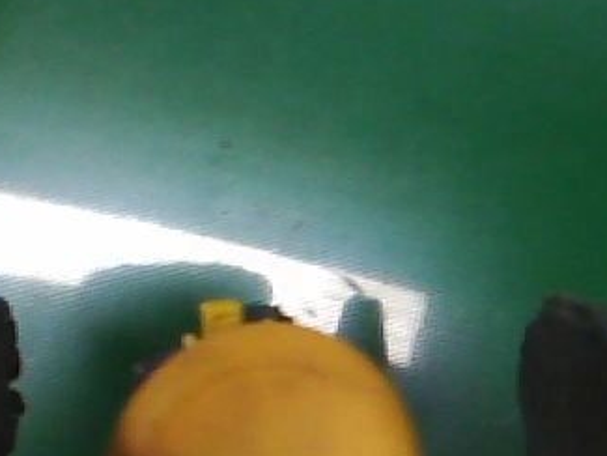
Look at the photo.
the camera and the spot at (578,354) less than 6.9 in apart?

yes

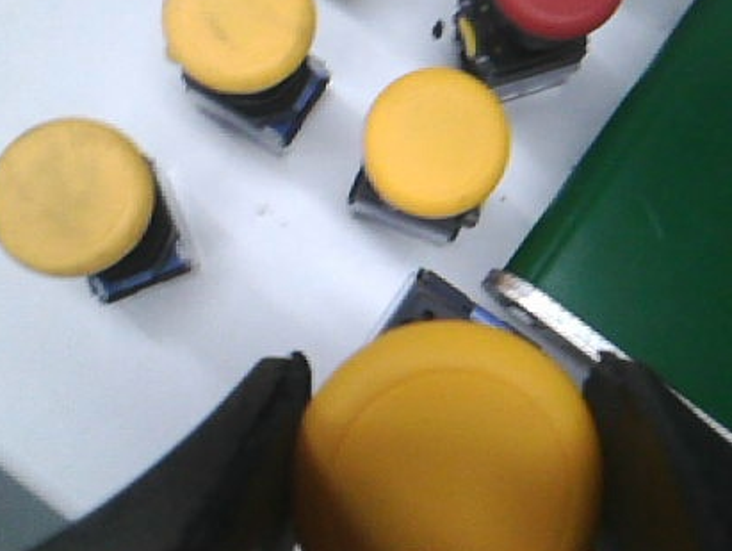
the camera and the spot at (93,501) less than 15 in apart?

yes

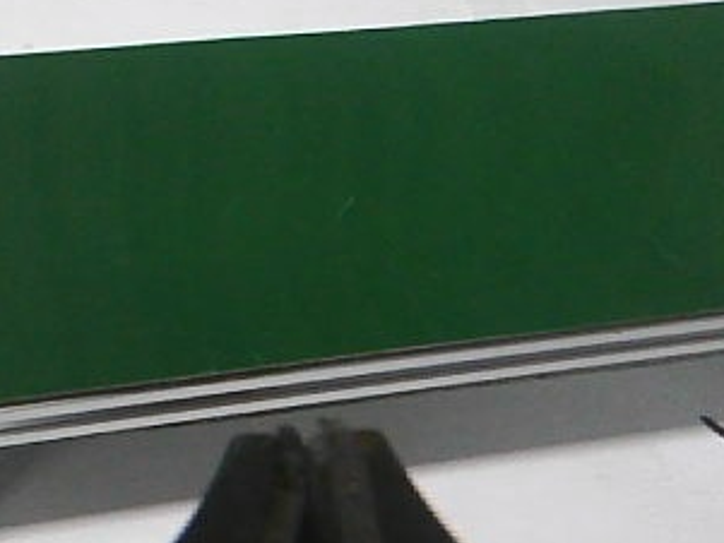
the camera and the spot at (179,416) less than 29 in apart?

yes

